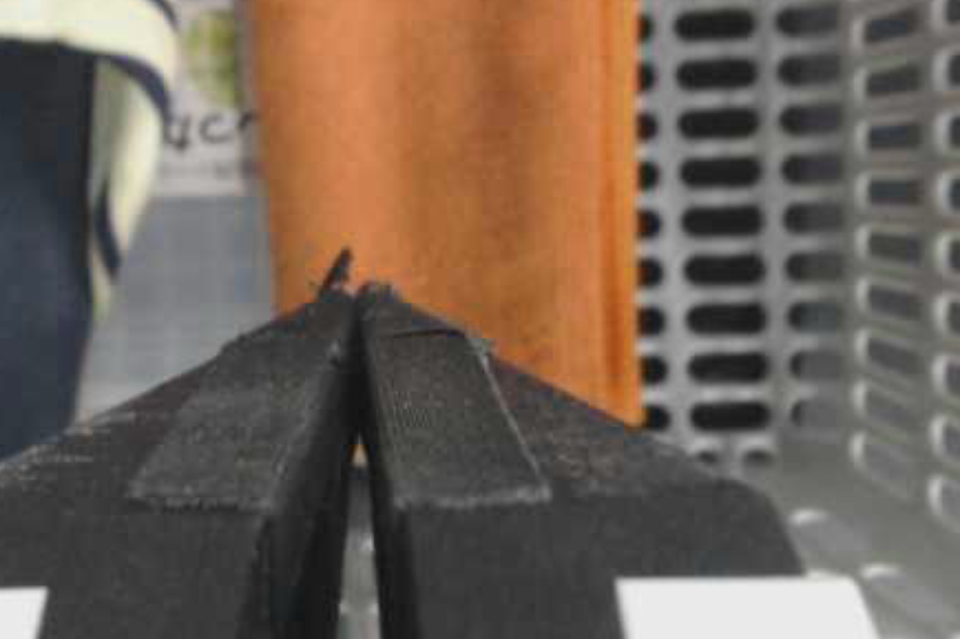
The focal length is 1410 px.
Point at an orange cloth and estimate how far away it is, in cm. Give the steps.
Pixel: (436, 69)
Edge pixels: (248, 82), (636, 81)
Apparent size = √((636 − 248)² + (82 − 81)²) = 388 px
Physical size ≈ 9.1 cm
Depth = focal length × physical size ÷ apparent size = 1410 × 9.1 ÷ 388 = 33.1 cm
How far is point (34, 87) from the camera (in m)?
0.310
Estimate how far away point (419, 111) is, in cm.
31.3
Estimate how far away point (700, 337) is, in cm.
41.2
